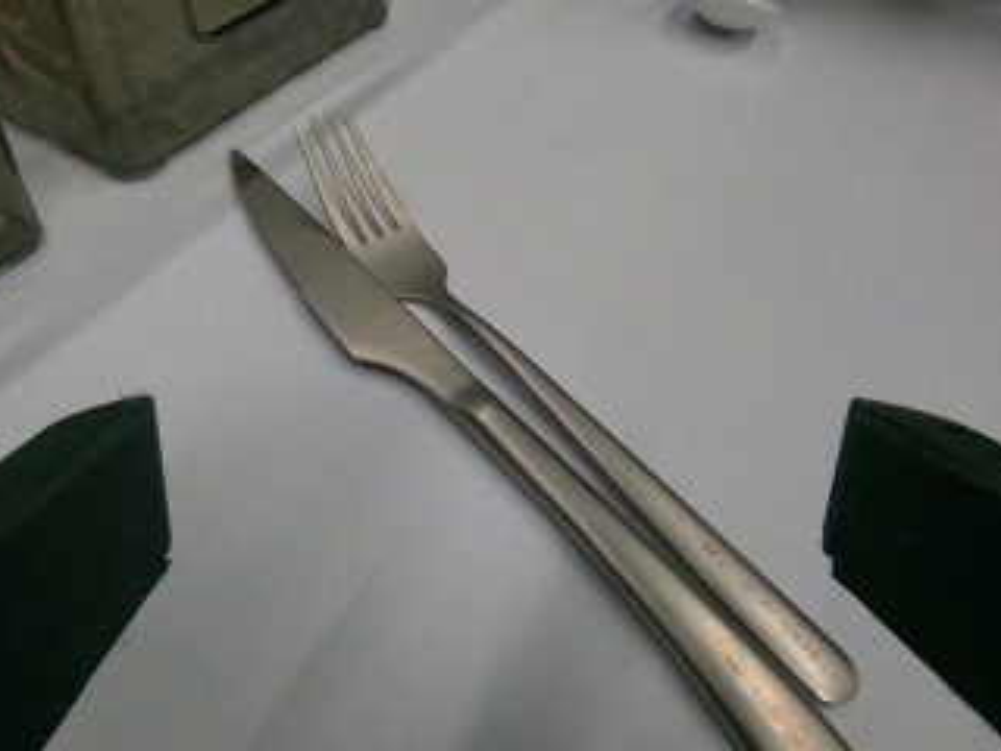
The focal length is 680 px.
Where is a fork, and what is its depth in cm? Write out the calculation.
Location: (373, 223)
Endpoints: (297, 126), (826, 701)
Size in pixels = sqrt((826 - 297)^2 + (701 - 126)^2) = 781 px
Actual size: about 22.2 cm
Depth = focal length * actual size / size in pixels = 680 * 22.2 / 781 = 19.3 cm
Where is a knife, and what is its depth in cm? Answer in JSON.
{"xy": [767, 718], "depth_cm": 12.8}
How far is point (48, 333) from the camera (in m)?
0.173
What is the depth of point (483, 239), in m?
0.211
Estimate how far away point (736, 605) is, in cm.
14.3
